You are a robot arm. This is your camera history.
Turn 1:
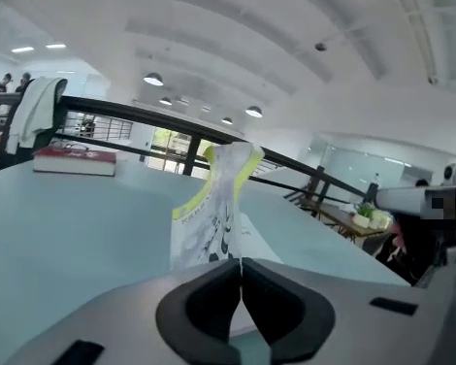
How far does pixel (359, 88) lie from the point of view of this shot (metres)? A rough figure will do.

2.5

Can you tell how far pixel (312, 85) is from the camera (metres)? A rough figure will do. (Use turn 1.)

3.8

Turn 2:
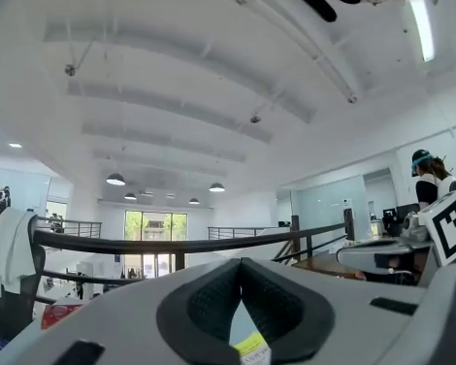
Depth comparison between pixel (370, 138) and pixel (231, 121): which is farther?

pixel (231, 121)

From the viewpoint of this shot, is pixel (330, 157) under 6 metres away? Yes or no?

Yes

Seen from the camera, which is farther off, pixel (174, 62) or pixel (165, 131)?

pixel (165, 131)

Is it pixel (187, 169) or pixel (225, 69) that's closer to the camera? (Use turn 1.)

pixel (187, 169)

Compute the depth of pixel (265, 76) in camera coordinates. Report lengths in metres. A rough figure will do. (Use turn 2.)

2.5

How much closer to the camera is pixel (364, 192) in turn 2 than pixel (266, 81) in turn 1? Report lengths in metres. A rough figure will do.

1.0

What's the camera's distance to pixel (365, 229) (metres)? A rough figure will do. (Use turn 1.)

0.8

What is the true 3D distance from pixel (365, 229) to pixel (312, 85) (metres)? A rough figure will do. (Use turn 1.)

4.9

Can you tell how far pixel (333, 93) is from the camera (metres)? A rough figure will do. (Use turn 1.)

3.2

